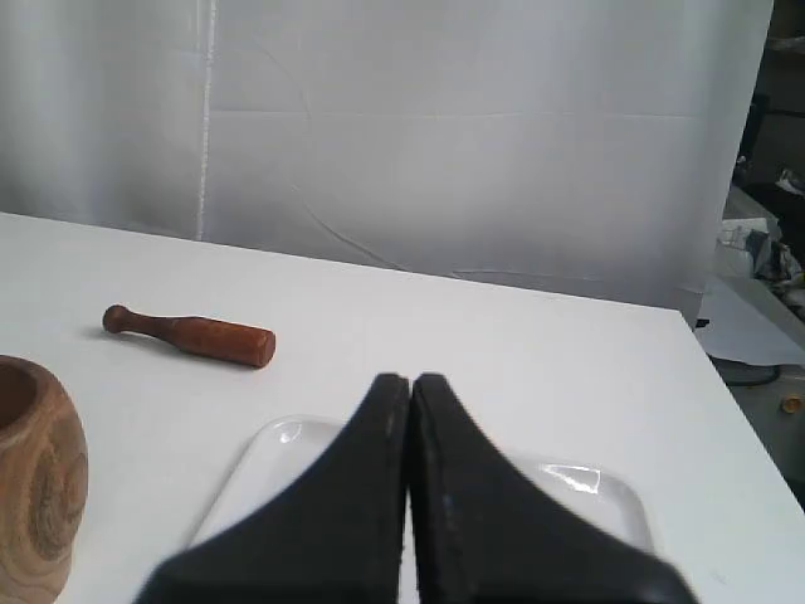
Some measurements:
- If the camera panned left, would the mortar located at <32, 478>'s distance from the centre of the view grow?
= no
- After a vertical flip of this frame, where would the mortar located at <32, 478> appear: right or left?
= left
